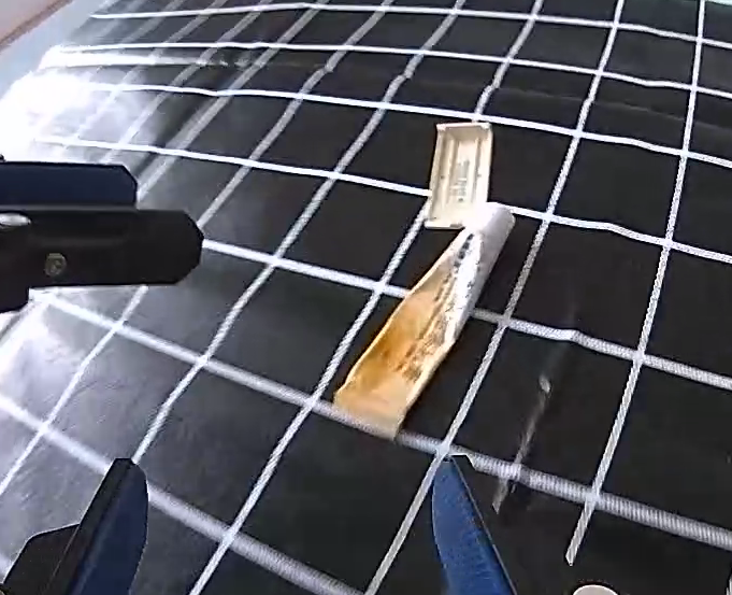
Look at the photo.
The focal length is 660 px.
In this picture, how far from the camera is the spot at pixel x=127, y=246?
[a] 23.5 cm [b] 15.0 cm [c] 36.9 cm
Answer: b
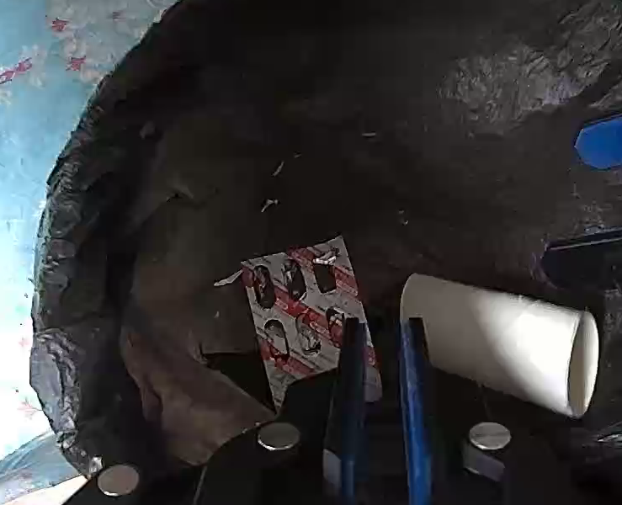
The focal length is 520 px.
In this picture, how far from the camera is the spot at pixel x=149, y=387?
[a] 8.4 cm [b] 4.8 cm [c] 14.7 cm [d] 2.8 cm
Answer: c
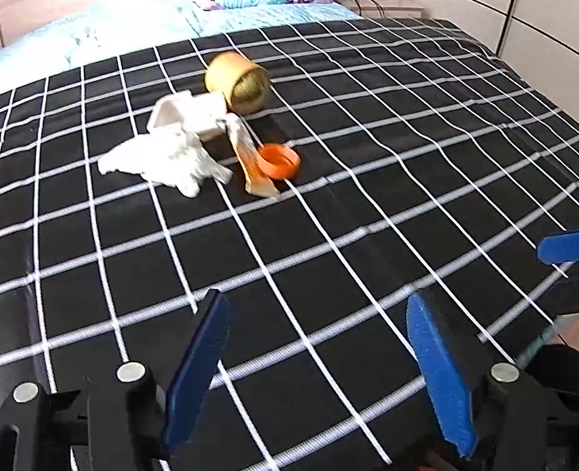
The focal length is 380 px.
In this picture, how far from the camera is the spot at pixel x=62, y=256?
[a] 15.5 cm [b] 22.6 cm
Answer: b
